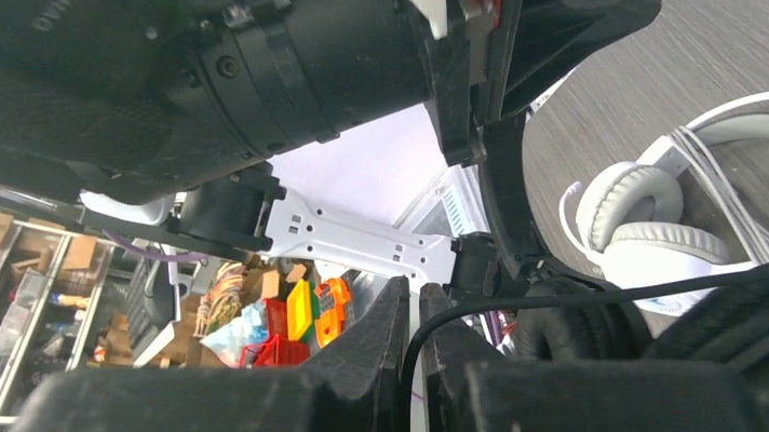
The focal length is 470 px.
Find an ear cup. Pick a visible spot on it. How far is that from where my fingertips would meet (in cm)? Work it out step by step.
Where the fingertips would meet: pixel (412, 290), depth ≈ 14.9 cm
Ear cup: pixel (632, 194), depth ≈ 40.9 cm
Forward = object depth - fingertip depth = 40.9 - 14.9 = 26.0 cm
Right of the fingertips ≈ 18.8 cm
Down from the fingertips ≈ -5.2 cm
Total distance = √(forward² + right² + down²) = √(26.0² + 18.8² + (-5.2)²) = 32.5 cm
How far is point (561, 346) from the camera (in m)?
0.175
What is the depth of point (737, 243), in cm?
40.8
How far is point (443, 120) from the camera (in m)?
0.150
